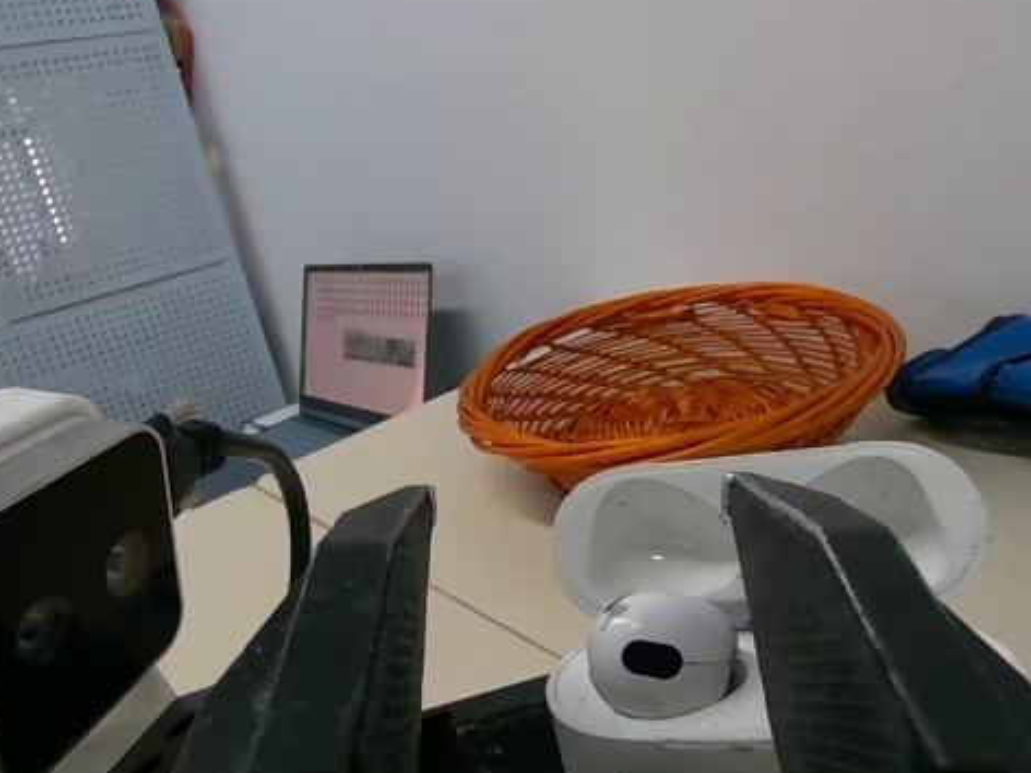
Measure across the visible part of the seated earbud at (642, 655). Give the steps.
Real size ≈ 1.8 cm
Edges: (586, 655), (735, 655)
Size in pixels = 735 − 586 = 149 px
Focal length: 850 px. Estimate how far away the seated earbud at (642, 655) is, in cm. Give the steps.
Distance = focal length × real size ÷ size in pixels = 850 × 1.8 ÷ 149 = 10.3 cm
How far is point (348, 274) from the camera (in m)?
1.120
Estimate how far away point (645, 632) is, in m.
0.101
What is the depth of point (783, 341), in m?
0.628
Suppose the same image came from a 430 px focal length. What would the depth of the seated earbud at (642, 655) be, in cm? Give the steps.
Distance = focal length × real size ÷ size in pixels = 430 × 1.8 ÷ 149 = 5.2 cm
